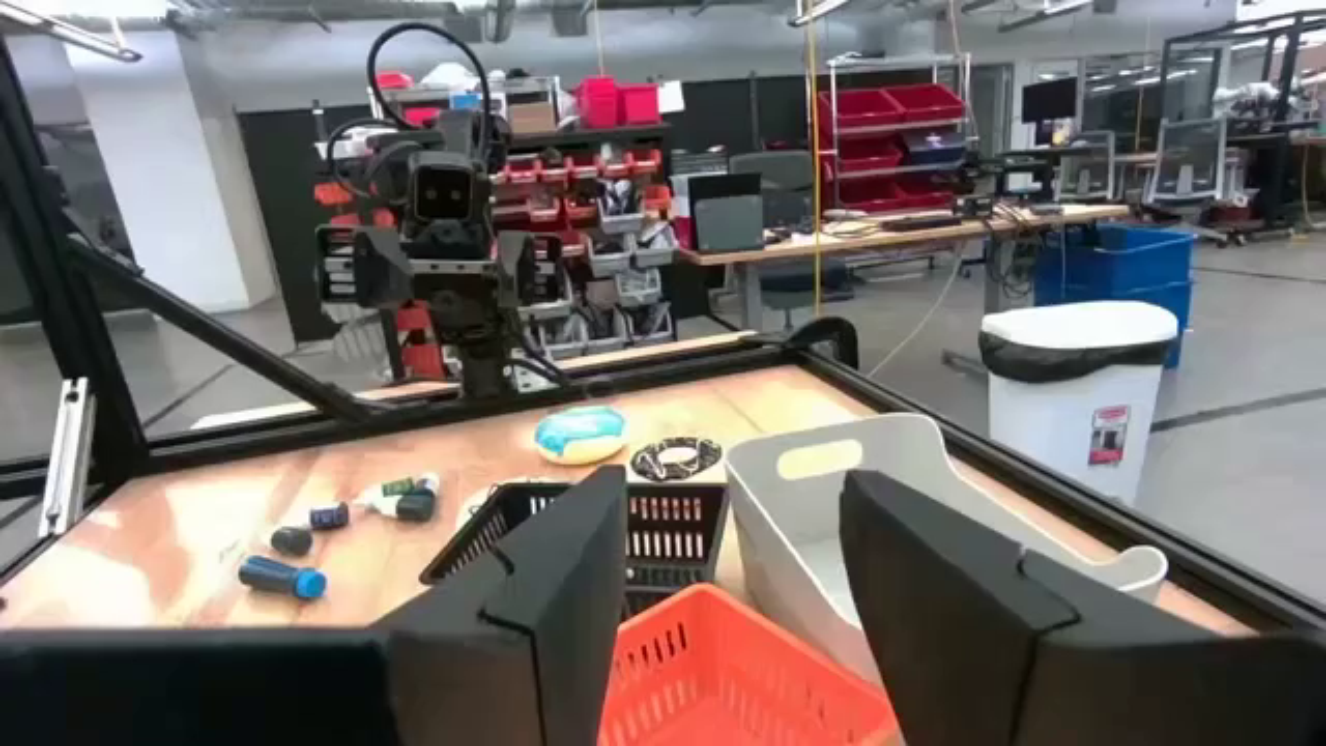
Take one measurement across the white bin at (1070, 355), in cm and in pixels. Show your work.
Physical size ≈ 44.0 cm
Opposite edges: (984, 364), (1152, 408)
Apparent size = √((1152 − 984)² + (408 − 364)²) = 174 px
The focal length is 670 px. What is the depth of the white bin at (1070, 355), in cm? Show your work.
Distance from the camera = focal length × physical size ÷ apparent size = 670 × 44.0 ÷ 174 = 169.4 cm
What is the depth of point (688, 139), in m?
4.55
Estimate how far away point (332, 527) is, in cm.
50.4
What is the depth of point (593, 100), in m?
2.17
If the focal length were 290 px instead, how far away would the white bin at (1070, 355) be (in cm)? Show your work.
Distance from the camera = focal length × physical size ÷ apparent size = 290 × 44.0 ÷ 174 = 73.3 cm
